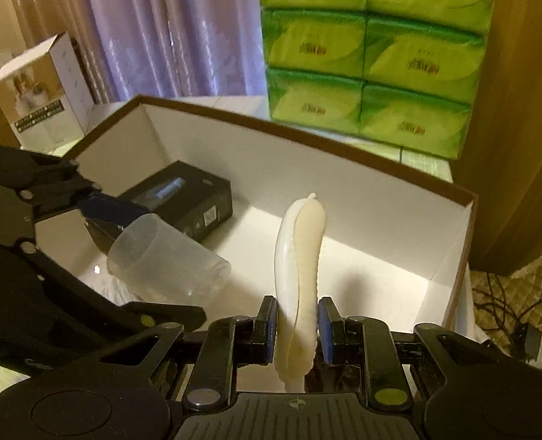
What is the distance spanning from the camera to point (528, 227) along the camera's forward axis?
0.567 metres

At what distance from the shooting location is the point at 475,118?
439mm

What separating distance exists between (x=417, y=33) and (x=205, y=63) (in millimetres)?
1172

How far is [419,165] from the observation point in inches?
14.60

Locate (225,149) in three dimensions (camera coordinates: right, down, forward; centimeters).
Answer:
(-4.3, -6.6, 29.4)

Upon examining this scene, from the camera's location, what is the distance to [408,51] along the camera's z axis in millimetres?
286

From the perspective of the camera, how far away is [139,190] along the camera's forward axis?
0.296m

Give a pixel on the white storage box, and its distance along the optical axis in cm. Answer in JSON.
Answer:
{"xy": [383, 206], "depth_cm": 23.4}

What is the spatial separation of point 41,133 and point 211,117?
40.7 cm

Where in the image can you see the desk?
(114,107)

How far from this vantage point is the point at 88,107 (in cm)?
52.5

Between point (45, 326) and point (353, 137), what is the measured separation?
1.327 feet

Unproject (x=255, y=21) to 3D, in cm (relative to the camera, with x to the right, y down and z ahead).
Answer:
(-7.7, -79.0, 110.2)

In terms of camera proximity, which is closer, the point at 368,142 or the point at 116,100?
the point at 368,142

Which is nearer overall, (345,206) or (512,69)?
(345,206)

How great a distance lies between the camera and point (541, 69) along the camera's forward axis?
320mm

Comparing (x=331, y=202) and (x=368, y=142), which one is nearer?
(x=331, y=202)

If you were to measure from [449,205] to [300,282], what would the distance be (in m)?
0.136

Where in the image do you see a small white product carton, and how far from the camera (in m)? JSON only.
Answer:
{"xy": [41, 95], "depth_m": 0.402}

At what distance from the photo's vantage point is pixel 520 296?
0.538 metres
